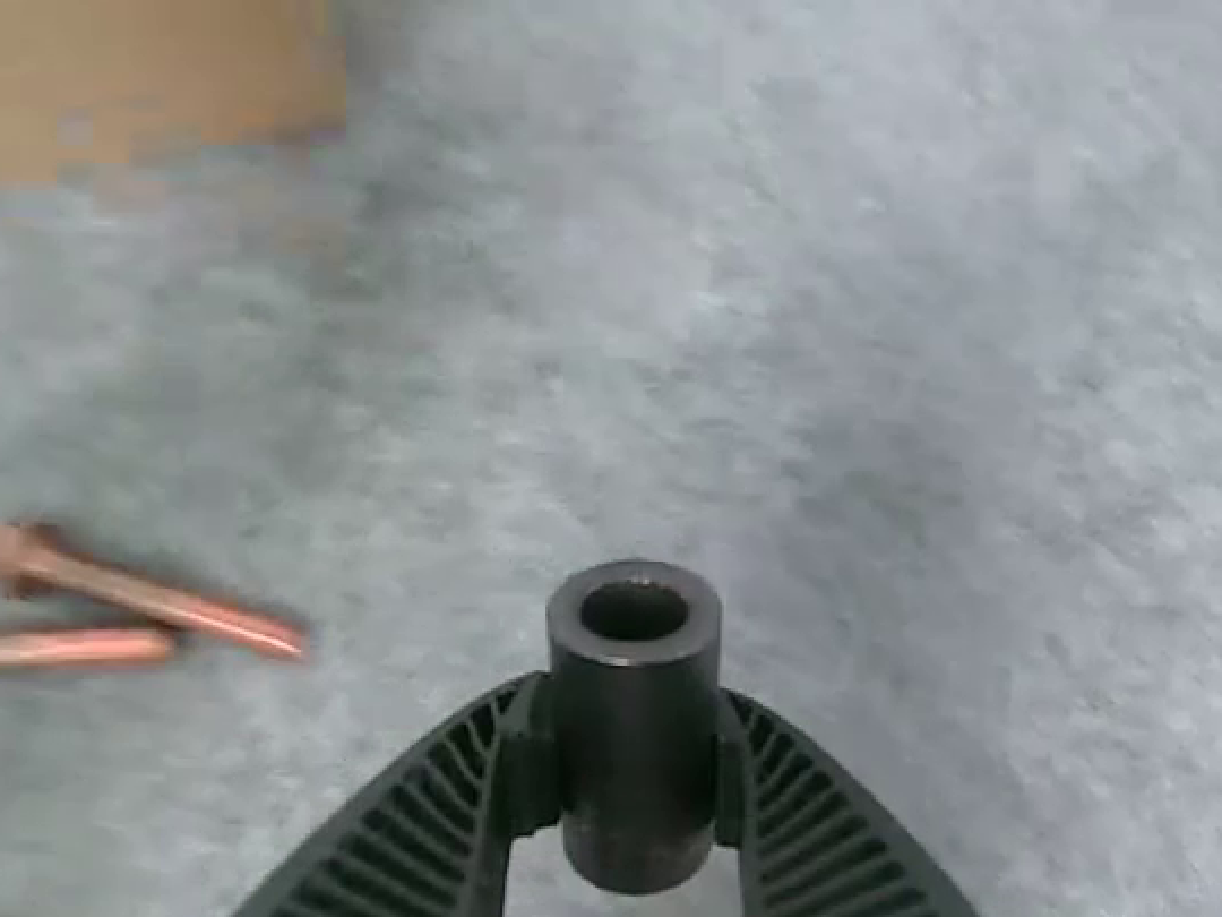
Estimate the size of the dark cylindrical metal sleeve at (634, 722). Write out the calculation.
Physical size ~ 4.1 cm
Edge pixels: (634, 560), (634, 893)
Apparent size = 893 - 560 = 333 px
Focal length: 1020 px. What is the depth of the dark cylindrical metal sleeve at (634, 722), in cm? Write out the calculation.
Depth = focal length * physical size / apparent size = 1020 * 4.1 / 333 = 12.6 cm
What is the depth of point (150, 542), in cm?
25.4
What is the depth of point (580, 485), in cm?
26.3
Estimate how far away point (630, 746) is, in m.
0.106
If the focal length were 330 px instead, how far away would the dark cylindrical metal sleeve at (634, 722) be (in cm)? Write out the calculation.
Depth = focal length * physical size / apparent size = 330 * 4.1 / 333 = 4.1 cm
